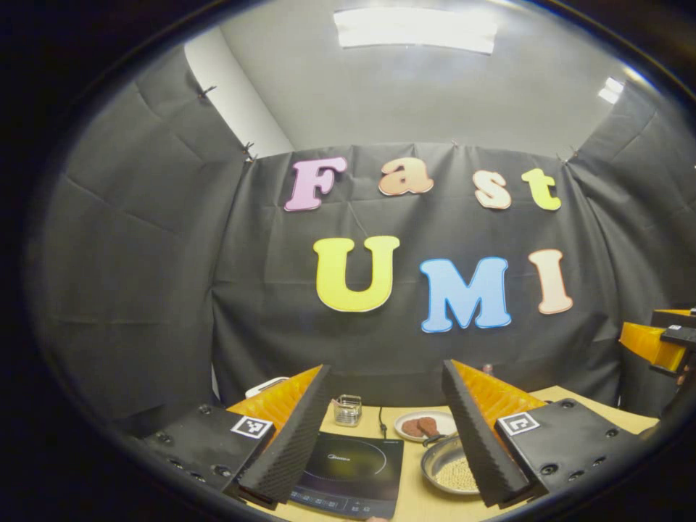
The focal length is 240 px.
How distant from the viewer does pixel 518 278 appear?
805 mm

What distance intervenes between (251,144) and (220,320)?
1.658 meters

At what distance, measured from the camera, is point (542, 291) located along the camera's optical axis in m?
0.746

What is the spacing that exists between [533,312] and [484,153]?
3.651 ft

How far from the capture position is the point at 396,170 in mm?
1181

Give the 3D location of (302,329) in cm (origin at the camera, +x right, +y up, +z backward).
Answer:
(-19.6, -32.1, -92.1)

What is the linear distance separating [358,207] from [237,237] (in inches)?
25.85

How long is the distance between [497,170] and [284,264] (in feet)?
4.315

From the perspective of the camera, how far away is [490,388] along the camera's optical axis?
91 millimetres

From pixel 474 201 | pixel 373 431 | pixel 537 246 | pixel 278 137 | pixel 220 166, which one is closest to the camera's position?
pixel 373 431

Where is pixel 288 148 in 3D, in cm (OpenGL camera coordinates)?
(-98.4, 197.9, -315.9)

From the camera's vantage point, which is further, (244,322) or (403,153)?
(403,153)

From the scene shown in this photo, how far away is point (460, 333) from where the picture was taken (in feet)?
2.597

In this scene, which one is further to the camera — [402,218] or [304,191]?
[304,191]

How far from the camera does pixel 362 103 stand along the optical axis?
234.3 cm

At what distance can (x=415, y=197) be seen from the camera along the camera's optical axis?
3.514 feet

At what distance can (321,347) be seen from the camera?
2.910ft
